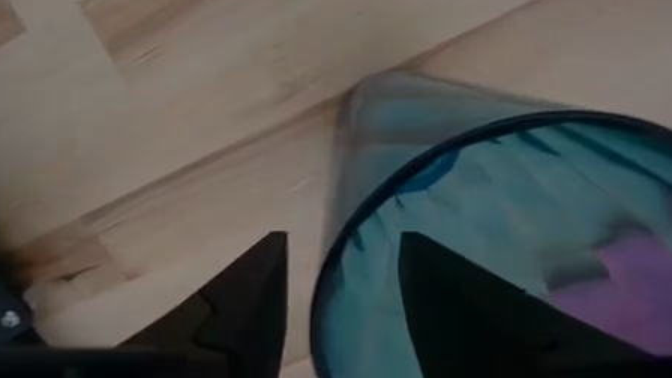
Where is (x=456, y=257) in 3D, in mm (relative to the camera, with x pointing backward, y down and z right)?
(-91, 12, 22)

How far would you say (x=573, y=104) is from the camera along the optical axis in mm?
255

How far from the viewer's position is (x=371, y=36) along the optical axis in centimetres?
23.4

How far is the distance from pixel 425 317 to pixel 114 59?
204 millimetres

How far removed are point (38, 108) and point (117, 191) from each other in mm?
57

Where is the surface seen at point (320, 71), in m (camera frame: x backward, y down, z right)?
(-0.238, -0.058, -0.008)

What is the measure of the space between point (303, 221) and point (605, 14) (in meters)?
0.18

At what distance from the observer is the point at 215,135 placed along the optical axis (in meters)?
0.25

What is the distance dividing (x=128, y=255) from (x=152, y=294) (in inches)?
1.11

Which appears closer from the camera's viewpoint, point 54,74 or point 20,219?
point 54,74

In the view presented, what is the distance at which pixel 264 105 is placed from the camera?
0.796 ft

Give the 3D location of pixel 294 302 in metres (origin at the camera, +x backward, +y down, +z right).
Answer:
(-0.288, 0.067, -0.025)

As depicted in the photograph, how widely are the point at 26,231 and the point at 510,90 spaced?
0.887 feet

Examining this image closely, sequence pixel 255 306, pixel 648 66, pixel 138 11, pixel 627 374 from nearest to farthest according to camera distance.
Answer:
1. pixel 627 374
2. pixel 255 306
3. pixel 138 11
4. pixel 648 66

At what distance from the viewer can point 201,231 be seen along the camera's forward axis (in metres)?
0.27

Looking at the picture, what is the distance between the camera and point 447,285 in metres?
0.08

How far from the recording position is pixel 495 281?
81 millimetres

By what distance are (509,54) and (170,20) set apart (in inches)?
6.51

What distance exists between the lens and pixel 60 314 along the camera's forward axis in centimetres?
27.9

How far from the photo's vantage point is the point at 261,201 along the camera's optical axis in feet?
0.86

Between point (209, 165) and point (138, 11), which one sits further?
point (209, 165)

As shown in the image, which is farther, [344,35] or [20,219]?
[20,219]

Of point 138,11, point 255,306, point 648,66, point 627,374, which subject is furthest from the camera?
point 648,66
